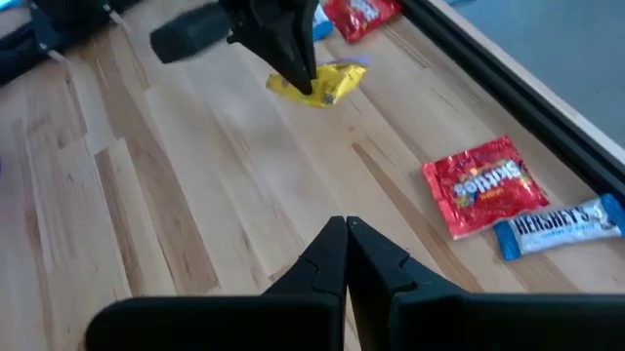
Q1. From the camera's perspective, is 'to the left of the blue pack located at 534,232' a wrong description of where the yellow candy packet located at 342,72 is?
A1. no

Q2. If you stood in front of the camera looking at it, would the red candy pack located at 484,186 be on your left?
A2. yes

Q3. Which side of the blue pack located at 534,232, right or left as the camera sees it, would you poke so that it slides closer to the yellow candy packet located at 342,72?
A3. right

